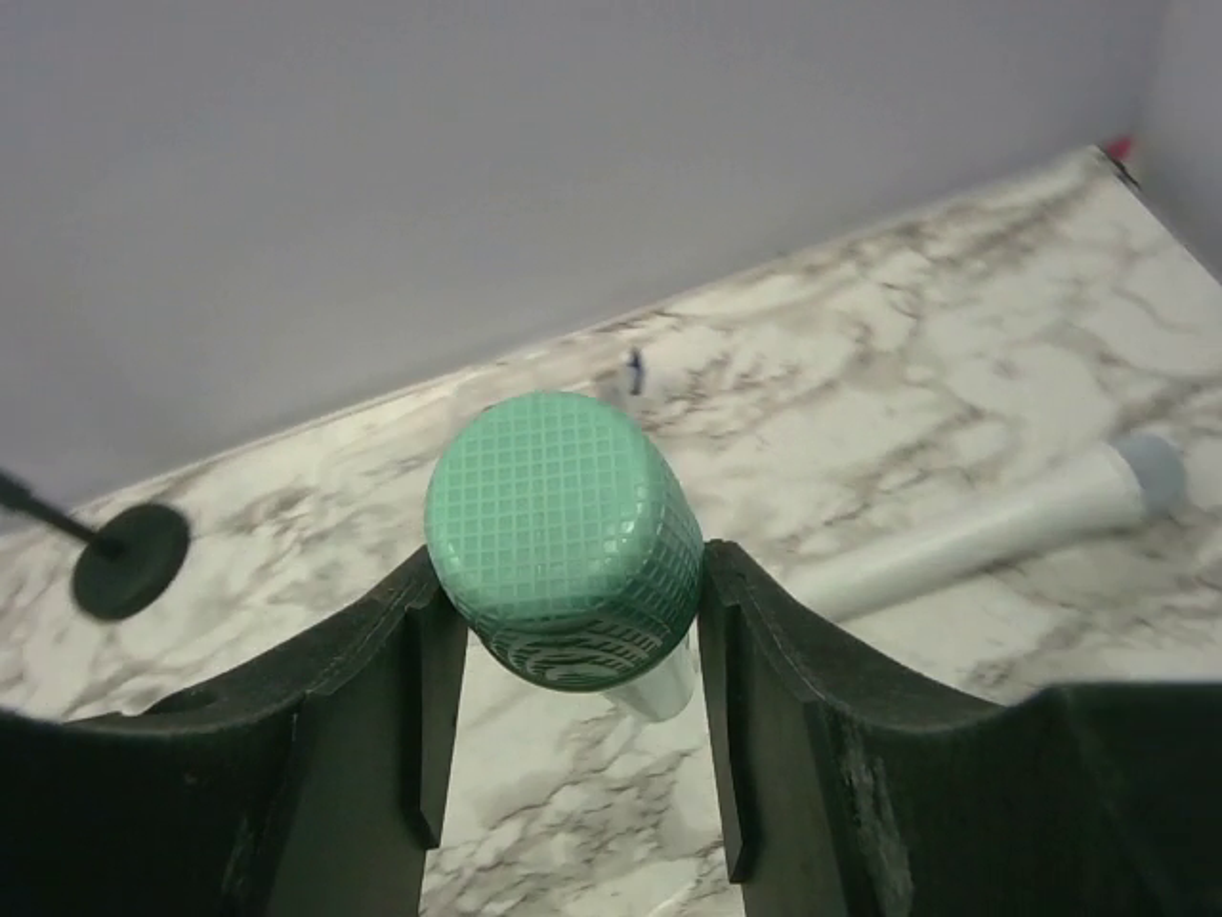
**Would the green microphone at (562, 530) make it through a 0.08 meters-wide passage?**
Yes

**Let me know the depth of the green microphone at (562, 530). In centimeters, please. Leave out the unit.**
10.4

